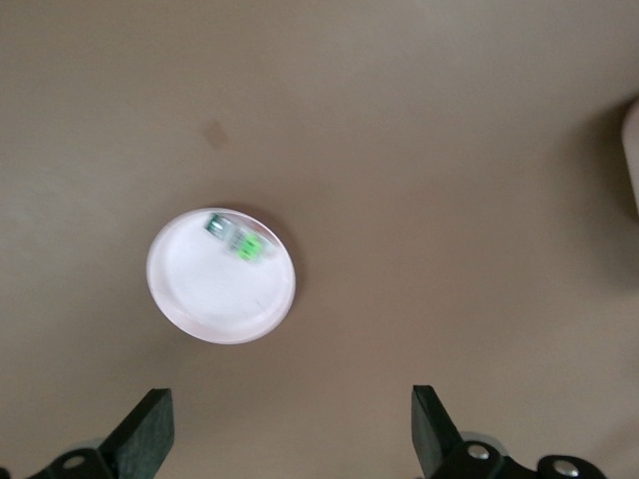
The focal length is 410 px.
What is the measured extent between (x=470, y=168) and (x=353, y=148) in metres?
0.145

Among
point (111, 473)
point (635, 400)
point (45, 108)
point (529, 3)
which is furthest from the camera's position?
point (635, 400)

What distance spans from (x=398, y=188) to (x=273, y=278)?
0.648ft

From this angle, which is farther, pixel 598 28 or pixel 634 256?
pixel 634 256

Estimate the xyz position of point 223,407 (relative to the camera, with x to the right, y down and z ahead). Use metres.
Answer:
(-0.142, 0.250, 0.597)

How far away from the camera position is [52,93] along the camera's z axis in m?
0.464

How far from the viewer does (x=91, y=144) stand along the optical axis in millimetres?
481

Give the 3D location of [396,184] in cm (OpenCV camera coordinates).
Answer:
(9.4, -6.8, 49.7)

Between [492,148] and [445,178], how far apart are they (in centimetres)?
6.5

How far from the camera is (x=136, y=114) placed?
1.545 ft

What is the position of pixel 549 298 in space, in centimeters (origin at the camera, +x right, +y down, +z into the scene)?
(31.4, 8.1, 54.5)

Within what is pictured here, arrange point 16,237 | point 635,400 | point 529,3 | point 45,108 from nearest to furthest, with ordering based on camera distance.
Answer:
point 529,3 → point 45,108 → point 16,237 → point 635,400

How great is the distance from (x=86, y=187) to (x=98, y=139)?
6.3 centimetres

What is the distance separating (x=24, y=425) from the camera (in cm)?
60.4

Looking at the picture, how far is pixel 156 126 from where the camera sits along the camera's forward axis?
18.72 inches

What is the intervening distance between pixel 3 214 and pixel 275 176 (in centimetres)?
34.7

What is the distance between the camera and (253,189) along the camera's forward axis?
499 mm

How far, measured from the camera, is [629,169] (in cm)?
47.9

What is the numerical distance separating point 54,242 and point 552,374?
2.332ft

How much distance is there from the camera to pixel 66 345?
56.4 cm

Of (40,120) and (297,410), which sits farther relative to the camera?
(297,410)

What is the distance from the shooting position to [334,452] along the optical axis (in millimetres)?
623

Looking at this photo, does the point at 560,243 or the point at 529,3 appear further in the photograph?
the point at 560,243
